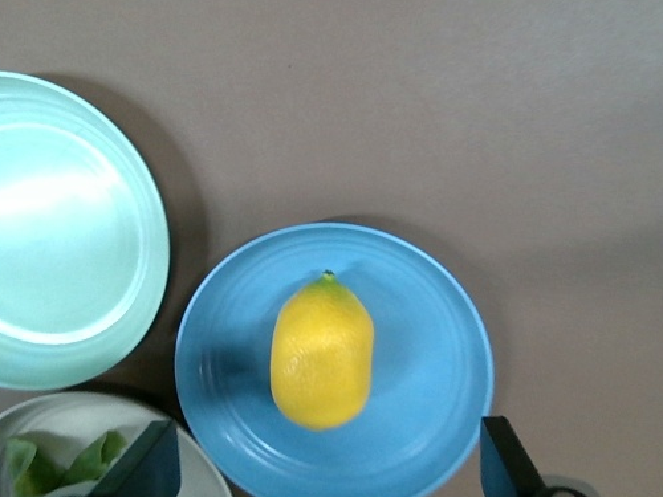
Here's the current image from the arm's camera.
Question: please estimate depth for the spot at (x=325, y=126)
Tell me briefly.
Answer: The distance between the lens and the spot at (x=325, y=126) is 12 in.

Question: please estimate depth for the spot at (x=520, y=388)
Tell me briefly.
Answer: The distance between the lens and the spot at (x=520, y=388) is 13 in.

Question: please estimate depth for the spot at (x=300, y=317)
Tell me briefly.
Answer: The distance between the lens and the spot at (x=300, y=317) is 11 in.

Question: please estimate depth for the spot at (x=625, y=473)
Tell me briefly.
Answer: The distance between the lens and the spot at (x=625, y=473) is 13 in.

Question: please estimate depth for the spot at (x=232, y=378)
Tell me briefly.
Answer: The distance between the lens and the spot at (x=232, y=378) is 13 in.

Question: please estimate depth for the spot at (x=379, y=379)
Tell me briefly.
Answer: The distance between the lens and the spot at (x=379, y=379) is 13 in.

